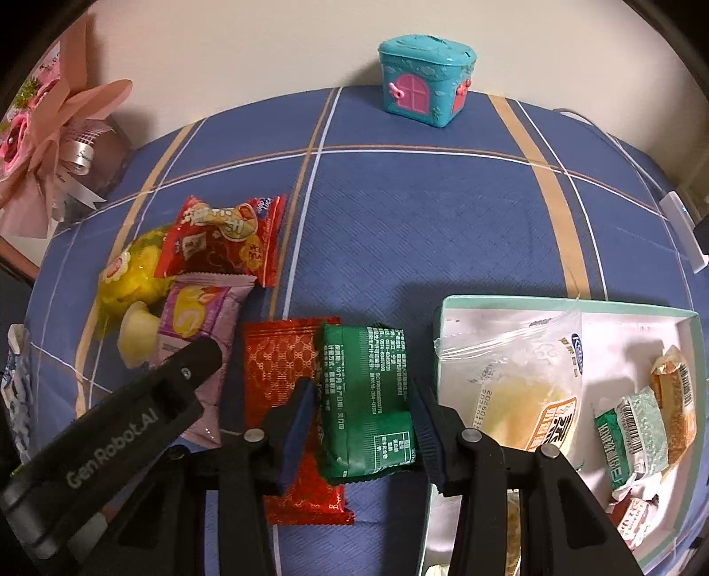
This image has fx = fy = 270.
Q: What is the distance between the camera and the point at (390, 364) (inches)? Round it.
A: about 5 in
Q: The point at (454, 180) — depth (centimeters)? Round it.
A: about 19 cm
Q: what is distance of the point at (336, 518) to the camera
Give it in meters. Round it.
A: about 0.11 m
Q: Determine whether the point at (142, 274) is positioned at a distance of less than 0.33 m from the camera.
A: yes
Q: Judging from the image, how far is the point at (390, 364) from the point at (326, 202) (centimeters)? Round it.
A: about 13 cm
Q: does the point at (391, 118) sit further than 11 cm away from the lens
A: yes
